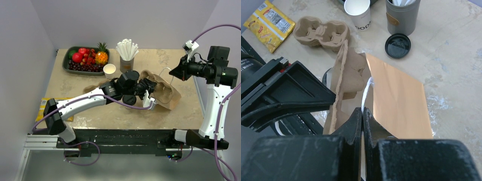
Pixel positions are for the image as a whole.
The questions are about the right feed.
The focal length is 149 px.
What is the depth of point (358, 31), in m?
0.597
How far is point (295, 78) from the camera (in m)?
0.208
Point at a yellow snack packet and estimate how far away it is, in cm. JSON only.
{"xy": [269, 24], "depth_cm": 66.5}
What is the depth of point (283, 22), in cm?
66.0
